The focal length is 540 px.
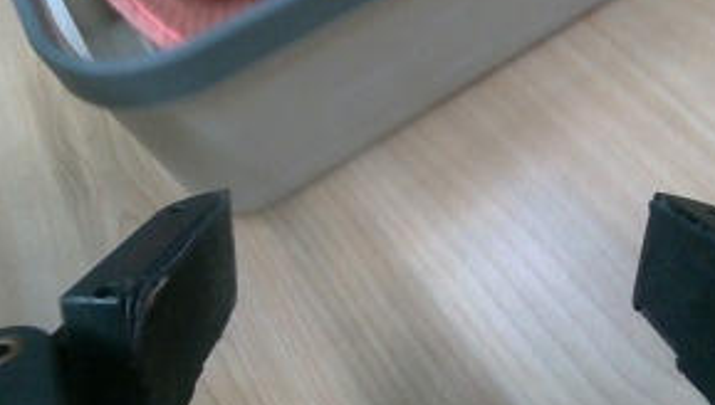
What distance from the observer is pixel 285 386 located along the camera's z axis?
17.8cm

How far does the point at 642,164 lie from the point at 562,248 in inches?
1.90

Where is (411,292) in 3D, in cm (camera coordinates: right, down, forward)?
(1.9, 3.2, 18.7)

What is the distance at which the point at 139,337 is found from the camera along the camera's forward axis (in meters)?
0.07

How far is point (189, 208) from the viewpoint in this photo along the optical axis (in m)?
0.09

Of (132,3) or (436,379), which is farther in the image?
(132,3)

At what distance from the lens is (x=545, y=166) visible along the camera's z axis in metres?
0.20

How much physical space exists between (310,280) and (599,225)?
0.11 m

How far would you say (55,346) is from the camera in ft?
0.21

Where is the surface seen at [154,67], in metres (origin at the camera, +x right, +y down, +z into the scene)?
(-0.051, -0.034, 0.139)

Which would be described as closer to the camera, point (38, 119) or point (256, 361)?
point (256, 361)

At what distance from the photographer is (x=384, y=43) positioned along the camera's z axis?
0.587ft

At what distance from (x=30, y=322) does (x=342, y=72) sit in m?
0.15

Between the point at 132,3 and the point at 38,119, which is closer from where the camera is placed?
the point at 132,3

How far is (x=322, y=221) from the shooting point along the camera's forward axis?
209 mm

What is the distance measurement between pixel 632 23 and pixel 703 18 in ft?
0.10

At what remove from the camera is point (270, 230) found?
0.693 feet

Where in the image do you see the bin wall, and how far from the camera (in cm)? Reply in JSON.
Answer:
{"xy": [404, 65], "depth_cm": 19.4}
